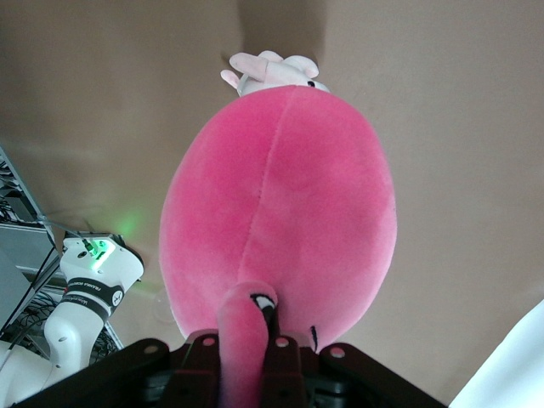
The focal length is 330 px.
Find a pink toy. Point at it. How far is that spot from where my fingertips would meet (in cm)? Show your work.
Where the fingertips would meet: at (253, 332), depth ≈ 16.4 cm
Pink toy: at (278, 212), depth ≈ 16.6 cm
Ahead = object depth - fingertip depth = 16.6 - 16.4 = 0.2 cm
Right of the fingertips ≈ 1.2 cm
Down from the fingertips ≈ -6.0 cm
Distance = √(ahead² + right² + down²) = √(0.2² + 1.2² + (-6.0)²) = 6.1 cm
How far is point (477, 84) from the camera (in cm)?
45.6
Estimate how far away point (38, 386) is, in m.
0.618
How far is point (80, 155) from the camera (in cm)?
67.9
